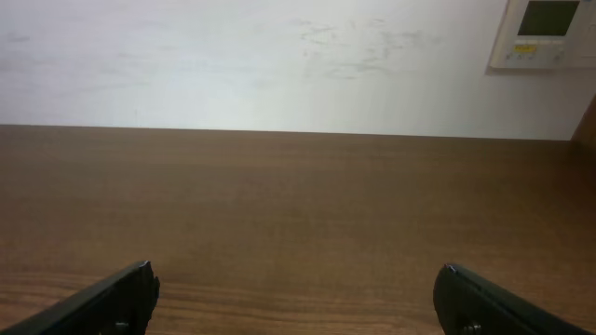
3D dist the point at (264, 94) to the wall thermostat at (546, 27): 51 cm
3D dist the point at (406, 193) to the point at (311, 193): 14 cm
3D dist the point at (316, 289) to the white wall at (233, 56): 44 cm
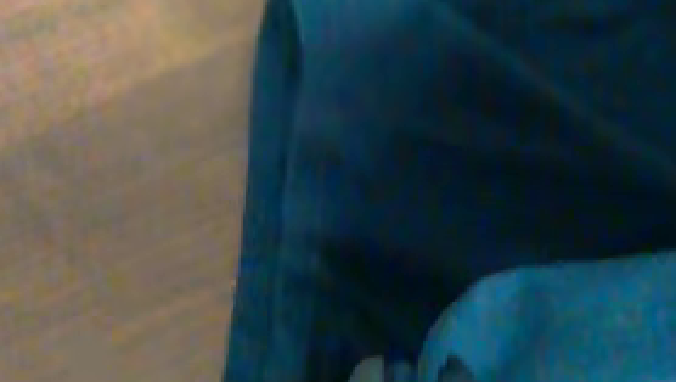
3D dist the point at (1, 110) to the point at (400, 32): 16 cm
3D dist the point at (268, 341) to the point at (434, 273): 7 cm
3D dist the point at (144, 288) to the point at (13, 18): 12 cm
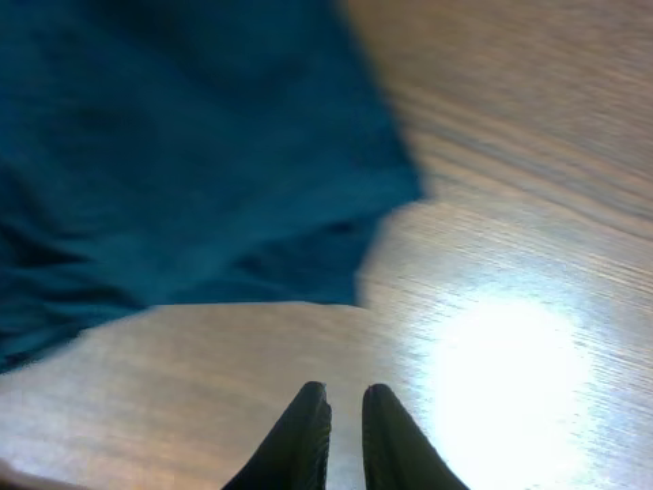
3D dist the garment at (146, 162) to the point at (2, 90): 8 cm
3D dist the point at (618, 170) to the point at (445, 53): 11 cm
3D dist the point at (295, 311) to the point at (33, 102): 17 cm
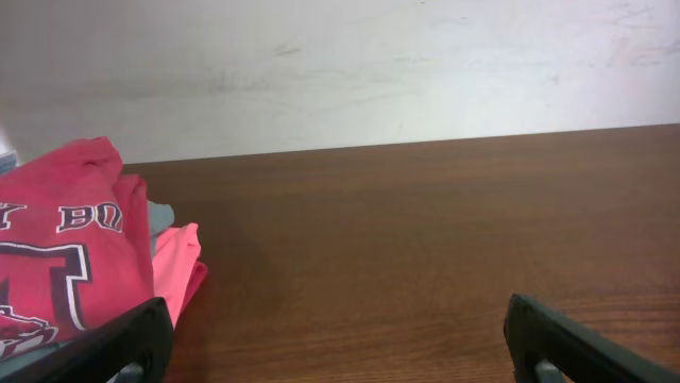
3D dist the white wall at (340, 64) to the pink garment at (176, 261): 39 cm
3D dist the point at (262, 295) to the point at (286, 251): 6 cm
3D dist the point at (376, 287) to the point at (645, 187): 41 cm
